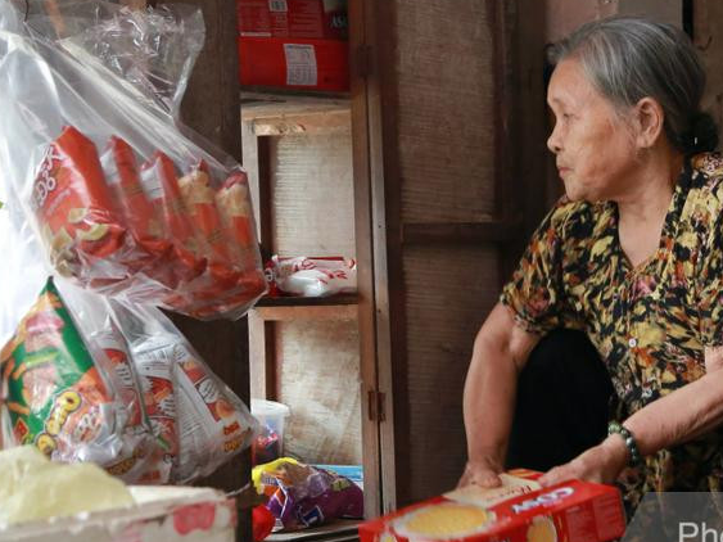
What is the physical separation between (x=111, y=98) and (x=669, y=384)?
1.14 m

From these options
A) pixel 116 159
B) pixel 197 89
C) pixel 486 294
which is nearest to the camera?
pixel 116 159

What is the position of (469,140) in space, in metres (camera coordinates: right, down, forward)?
(0.23, -0.28, 3.44)

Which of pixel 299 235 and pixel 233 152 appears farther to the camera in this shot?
pixel 299 235

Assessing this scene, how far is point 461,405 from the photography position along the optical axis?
3.41 meters

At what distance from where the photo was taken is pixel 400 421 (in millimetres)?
3258

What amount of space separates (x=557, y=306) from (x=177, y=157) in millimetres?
899

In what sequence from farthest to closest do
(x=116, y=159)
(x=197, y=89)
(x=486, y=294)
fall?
(x=486, y=294) > (x=197, y=89) > (x=116, y=159)

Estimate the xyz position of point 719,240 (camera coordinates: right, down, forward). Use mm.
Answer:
(632, -53, 2795)

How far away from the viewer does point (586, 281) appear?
3.07 metres

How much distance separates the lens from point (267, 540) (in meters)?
3.13

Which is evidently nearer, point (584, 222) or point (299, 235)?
point (584, 222)

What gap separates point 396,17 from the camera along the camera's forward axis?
3301 millimetres

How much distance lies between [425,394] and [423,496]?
208 millimetres

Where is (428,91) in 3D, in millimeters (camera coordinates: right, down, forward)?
(140, -377, 3366)

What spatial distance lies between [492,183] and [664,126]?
0.62m

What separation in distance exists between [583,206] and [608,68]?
0.31m

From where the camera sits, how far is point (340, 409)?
12.6 ft

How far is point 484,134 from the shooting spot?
3.47 m

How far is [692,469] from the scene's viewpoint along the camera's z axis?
299 cm

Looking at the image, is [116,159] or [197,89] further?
[197,89]

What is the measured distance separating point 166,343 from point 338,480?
1.07 meters

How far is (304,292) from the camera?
346cm
